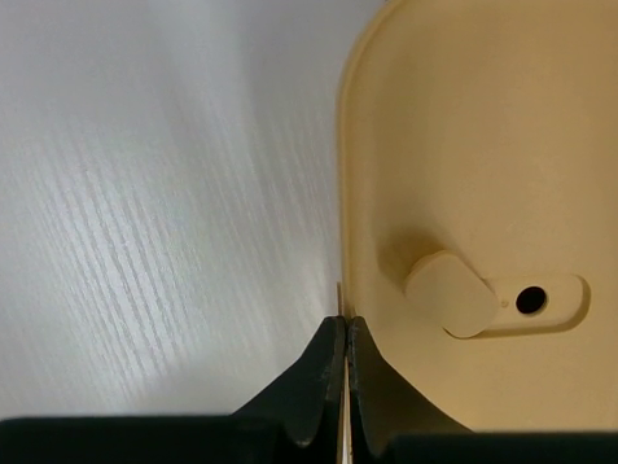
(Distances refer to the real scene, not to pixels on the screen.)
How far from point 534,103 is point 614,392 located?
10.3 centimetres

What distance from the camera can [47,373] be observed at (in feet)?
0.692

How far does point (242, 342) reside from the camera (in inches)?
8.18

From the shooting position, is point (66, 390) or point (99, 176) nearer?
point (99, 176)

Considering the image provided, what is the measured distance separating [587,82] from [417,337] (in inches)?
3.27

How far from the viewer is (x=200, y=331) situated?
20.6cm

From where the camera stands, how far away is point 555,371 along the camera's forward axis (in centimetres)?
15.6

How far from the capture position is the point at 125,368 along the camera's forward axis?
8.31 inches

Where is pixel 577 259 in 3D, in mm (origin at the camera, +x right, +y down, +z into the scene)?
(78, 8, 143)

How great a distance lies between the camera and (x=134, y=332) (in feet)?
0.675

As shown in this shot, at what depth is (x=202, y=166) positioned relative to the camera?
0.186 meters

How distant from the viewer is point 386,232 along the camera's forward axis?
137mm

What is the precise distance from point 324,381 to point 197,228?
113 mm

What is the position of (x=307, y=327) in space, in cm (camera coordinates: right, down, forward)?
(0.0, 3.9, 20.6)

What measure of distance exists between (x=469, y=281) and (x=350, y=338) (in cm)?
4.0

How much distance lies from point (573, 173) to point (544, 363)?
0.062 metres

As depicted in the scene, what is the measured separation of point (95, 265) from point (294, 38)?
0.365 ft

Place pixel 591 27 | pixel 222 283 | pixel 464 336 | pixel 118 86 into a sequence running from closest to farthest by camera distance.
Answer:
1. pixel 591 27
2. pixel 464 336
3. pixel 118 86
4. pixel 222 283

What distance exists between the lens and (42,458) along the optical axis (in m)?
0.033

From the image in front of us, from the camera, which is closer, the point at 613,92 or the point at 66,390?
the point at 613,92

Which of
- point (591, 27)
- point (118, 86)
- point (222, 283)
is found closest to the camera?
point (591, 27)

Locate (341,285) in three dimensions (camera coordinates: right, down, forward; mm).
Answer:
(9, 15, 142)

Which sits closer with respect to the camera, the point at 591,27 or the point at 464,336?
the point at 591,27
